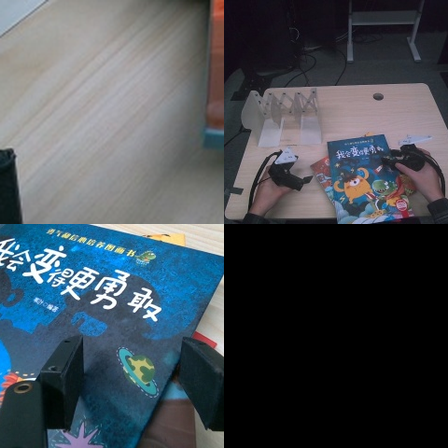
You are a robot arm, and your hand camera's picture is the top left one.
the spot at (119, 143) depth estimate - 14.3 centimeters
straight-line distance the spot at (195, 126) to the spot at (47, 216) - 6.4 centimeters
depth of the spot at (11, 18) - 18.4 centimeters
